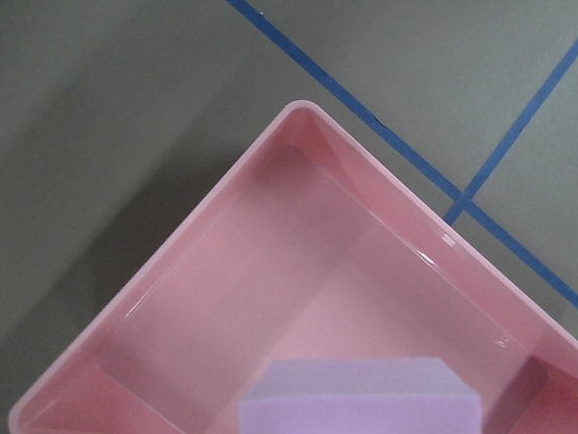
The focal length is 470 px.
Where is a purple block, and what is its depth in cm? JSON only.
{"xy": [411, 395], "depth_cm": 12.8}
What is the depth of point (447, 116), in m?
0.399
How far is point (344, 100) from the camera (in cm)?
38.7
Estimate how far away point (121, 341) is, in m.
0.355
